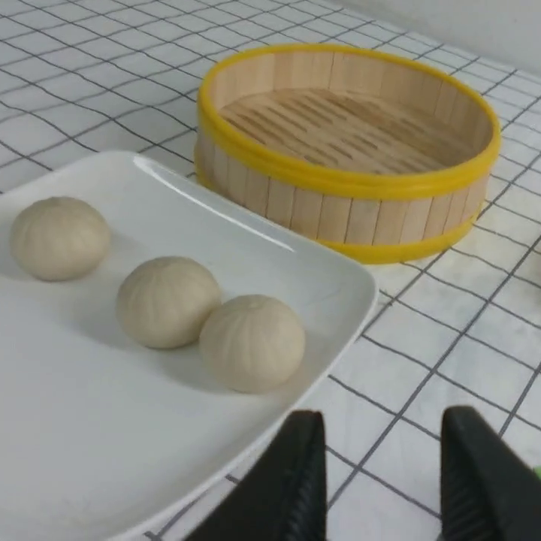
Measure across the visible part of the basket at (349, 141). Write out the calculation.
True size ≈ 21.8 cm
Edge pixels: (205, 77), (481, 203)
Size in pixels = √((481 − 205)² + (203 − 77)²) = 303 px
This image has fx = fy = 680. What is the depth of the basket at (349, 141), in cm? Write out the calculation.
Distance = focal length × true size ÷ size in pixels = 680 × 21.8 ÷ 303 = 48.9 cm
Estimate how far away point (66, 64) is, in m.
0.63
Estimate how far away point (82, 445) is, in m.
0.31
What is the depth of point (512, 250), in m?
0.49
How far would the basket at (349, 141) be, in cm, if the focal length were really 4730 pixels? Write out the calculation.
Distance = focal length × true size ÷ size in pixels = 4730 × 21.8 ÷ 303 = 340.3 cm
